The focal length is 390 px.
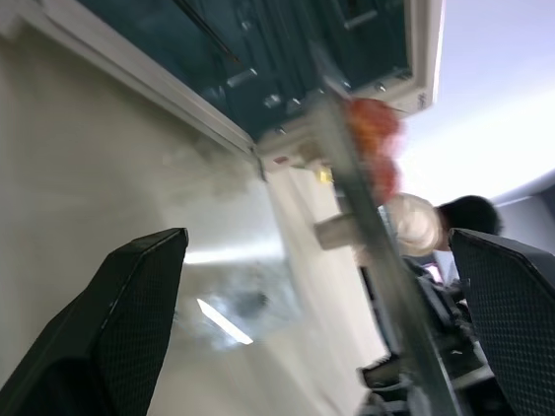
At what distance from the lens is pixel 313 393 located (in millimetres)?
339

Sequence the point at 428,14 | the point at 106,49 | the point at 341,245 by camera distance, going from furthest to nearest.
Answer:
1. the point at 341,245
2. the point at 428,14
3. the point at 106,49

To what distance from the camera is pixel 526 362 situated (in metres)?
0.068

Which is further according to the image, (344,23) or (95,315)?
(344,23)

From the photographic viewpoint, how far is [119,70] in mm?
216

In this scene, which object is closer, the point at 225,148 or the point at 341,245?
the point at 225,148

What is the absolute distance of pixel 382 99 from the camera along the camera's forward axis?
13.05 inches

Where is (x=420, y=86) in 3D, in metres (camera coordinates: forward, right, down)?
(0.317, 0.117, -0.100)

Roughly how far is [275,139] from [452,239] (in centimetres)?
29.9

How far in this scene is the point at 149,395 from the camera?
75mm

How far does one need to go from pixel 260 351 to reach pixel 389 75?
0.252m

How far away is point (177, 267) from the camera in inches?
3.72

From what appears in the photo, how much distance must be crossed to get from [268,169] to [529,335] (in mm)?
355

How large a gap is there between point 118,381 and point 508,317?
7.1 centimetres

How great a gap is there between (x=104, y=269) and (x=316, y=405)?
316 millimetres

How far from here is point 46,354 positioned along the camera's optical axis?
5.8 cm

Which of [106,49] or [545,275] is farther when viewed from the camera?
[106,49]

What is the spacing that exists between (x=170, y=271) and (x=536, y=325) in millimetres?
73

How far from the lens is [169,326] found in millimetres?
87

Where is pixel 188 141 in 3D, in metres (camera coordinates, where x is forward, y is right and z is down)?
(0.271, -0.061, -0.046)

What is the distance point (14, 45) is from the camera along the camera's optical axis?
0.546 feet

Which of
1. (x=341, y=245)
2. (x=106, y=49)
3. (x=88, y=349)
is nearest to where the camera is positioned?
(x=88, y=349)

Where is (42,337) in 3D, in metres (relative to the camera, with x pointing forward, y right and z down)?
(0.061, -0.037, 0.020)
